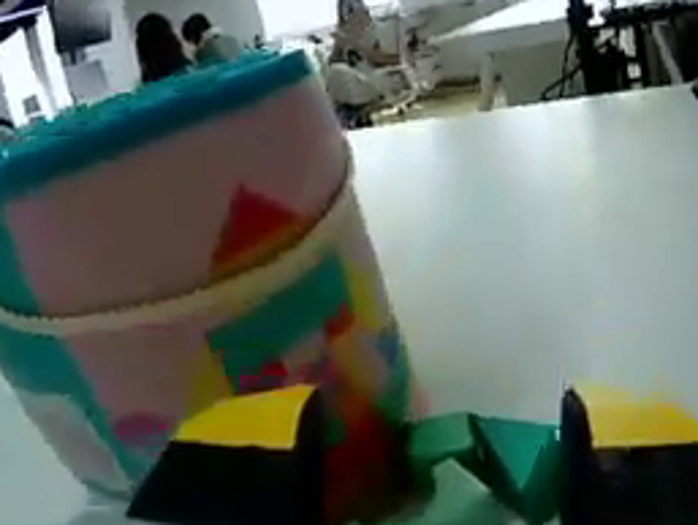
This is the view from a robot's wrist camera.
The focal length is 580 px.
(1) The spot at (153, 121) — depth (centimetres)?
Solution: 15.9 cm
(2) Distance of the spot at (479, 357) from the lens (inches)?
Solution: 13.1 in
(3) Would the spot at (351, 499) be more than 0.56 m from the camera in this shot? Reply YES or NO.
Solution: NO
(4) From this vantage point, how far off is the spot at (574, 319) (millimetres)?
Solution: 333 mm
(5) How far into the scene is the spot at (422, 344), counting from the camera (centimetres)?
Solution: 36.6 cm
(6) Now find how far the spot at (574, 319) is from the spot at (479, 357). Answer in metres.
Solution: 0.064 m
